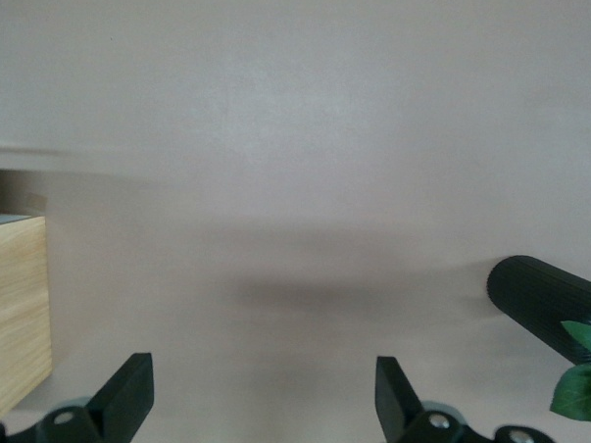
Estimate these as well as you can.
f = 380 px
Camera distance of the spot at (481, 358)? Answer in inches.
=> 23.7 in
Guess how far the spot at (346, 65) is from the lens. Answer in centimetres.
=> 53.0 cm
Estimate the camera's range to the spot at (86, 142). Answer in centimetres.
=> 54.3 cm
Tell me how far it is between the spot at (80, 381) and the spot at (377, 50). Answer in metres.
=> 0.681 m
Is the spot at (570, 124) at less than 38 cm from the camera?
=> No
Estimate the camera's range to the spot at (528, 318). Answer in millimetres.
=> 480 mm
